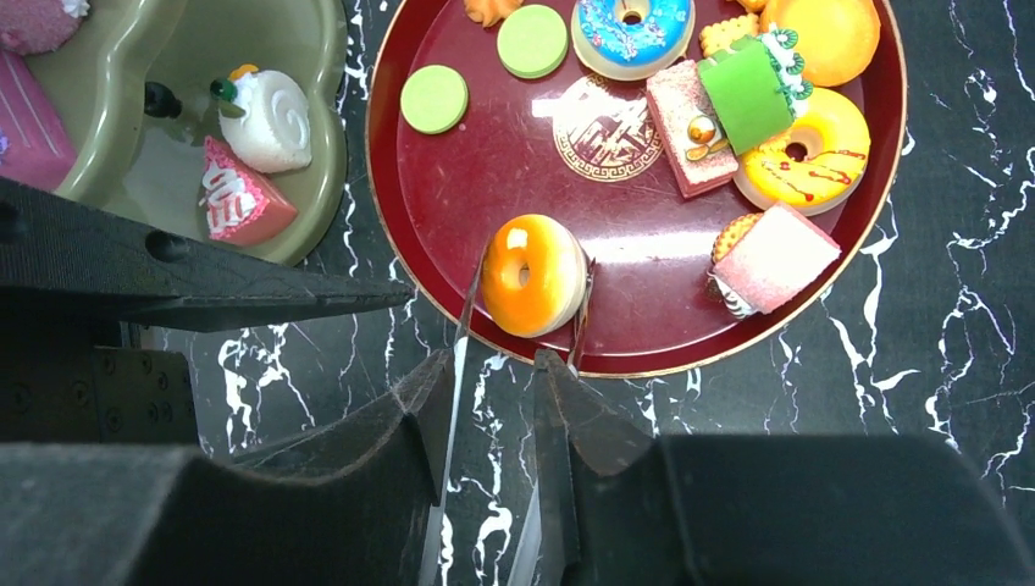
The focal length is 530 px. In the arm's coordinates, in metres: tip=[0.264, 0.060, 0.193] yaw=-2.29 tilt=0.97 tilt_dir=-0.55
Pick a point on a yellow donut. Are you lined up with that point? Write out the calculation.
Yellow donut: at (809, 183)
Going straight down, the gripper lands at: (572, 350)
Offset right in the picture ≈ 0.128 m
Offset up in the picture ≈ 0.085 m
Picture right, in the arm's axes = (cos(yaw), sin(yaw)) = (cos(-2.29), sin(-2.29)) = (-0.659, -0.752)
Picture up, in the arm's axes = (-sin(yaw), cos(yaw)) = (0.752, -0.659)
Move = offset right × picture right + offset up × picture up = 0.128 × (-0.659, -0.752) + 0.085 × (0.752, -0.659) = (-0.020, -0.152) m
New position = tip + move = (0.264, 0.060) + (-0.020, -0.152) = (0.244, -0.092) m
Distance to move = √((-0.020)² + (-0.152)²) = 0.153 m
Lined up (within 0.02 m)? 0.153 ≥ 0.02, so no
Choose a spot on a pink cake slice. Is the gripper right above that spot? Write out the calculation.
Pink cake slice: at (677, 98)
Going straight down, the gripper lands at: (572, 350)
Offset right in the picture ≈ 0.063 m
Offset up in the picture ≈ 0.134 m
Picture right, in the arm's axes = (cos(yaw), sin(yaw)) = (cos(-2.29), sin(-2.29)) = (-0.659, -0.752)
Picture up, in the arm's axes = (-sin(yaw), cos(yaw)) = (0.752, -0.659)
Move = offset right × picture right + offset up × picture up = 0.063 × (-0.659, -0.752) + 0.134 × (0.752, -0.659) = (0.059, -0.136) m
New position = tip + move = (0.264, 0.060) + (0.059, -0.136) = (0.323, -0.076) m
Distance to move = √(0.059² + (-0.136)²) = 0.148 m
Lined up (within 0.02 m)? 0.148 ≥ 0.02, so no
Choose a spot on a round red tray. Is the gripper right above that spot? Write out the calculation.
Round red tray: at (526, 161)
Going straight down, the gripper lands at: (572, 350)
Offset right in the picture ≈ -0.026 m
Offset up in the picture ≈ 0.118 m
Picture right, in the arm's axes = (cos(yaw), sin(yaw)) = (cos(-2.29), sin(-2.29)) = (-0.659, -0.752)
Picture up, in the arm's axes = (-sin(yaw), cos(yaw)) = (0.752, -0.659)
Move = offset right × picture right + offset up × picture up = -0.026 × (-0.659, -0.752) + 0.118 × (0.752, -0.659) = (0.106, -0.058) m
New position = tip + move = (0.264, 0.060) + (0.106, -0.058) = (0.370, 0.002) m
Distance to move = √(0.106² + (-0.058)²) = 0.121 m
Lined up (within 0.02 m)? 0.121 ≥ 0.02, so no
